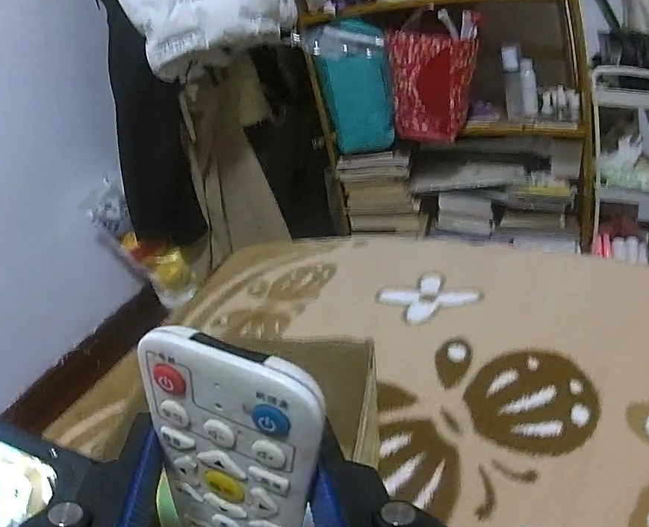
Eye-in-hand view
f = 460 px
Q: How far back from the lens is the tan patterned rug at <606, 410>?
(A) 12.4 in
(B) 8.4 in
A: A
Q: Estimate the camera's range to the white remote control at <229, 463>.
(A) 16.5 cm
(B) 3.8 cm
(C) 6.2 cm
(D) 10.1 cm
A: D
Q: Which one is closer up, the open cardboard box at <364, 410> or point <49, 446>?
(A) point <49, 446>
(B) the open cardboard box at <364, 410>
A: A
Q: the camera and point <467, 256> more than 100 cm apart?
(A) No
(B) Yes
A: A
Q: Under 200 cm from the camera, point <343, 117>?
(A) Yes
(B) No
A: A
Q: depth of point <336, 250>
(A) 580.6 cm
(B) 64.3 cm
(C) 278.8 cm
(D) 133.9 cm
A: B
